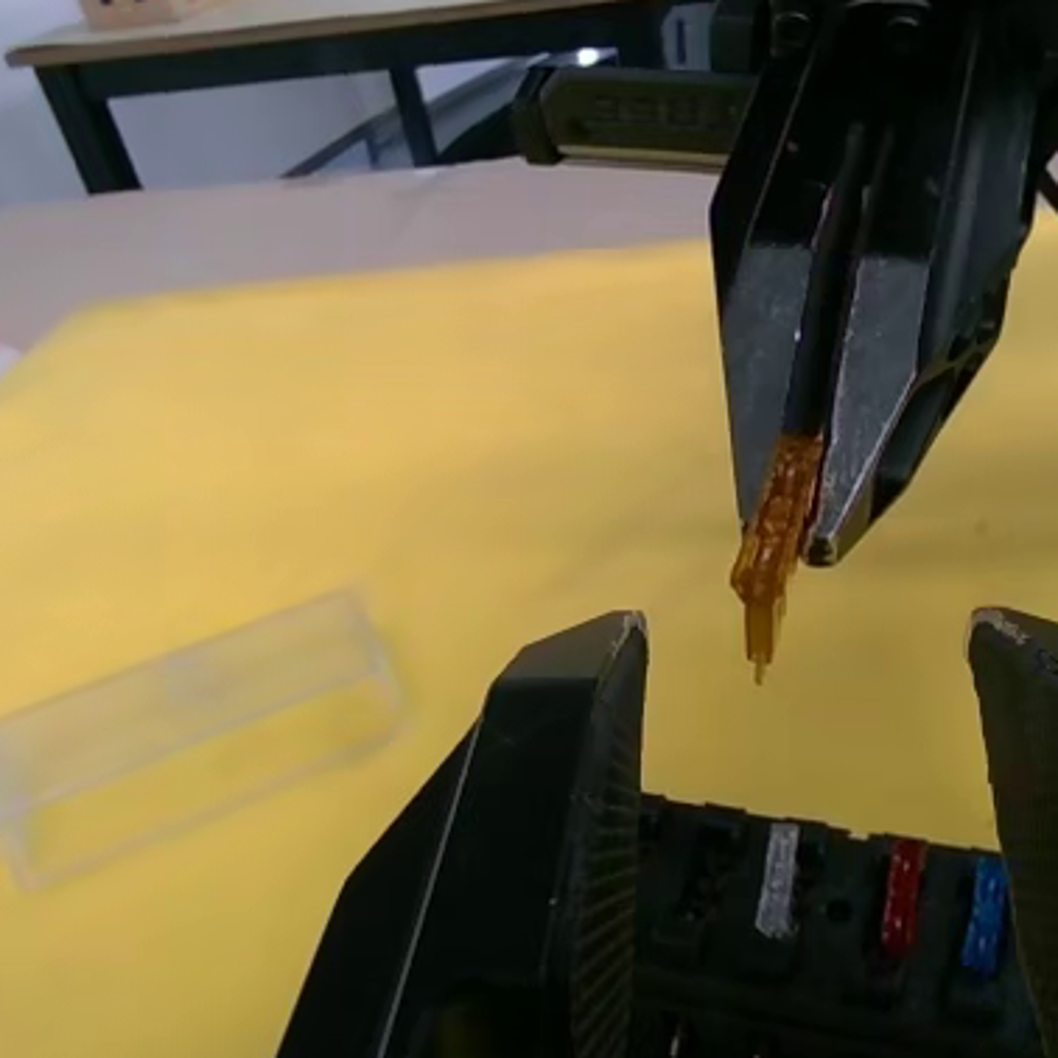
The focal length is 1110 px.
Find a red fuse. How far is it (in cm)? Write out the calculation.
Pixel: (911, 855)
Edge pixels: (894, 962), (909, 839)
Size in pixels = √((909 − 894)² + (962 − 839)²) = 124 px
Actual size ≈ 1.9 cm
Depth = focal length × actual size ÷ size in pixels = 1110 × 1.9 ÷ 124 = 17.0 cm
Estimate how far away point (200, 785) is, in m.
0.249
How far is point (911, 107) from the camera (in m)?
0.131
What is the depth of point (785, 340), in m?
0.122
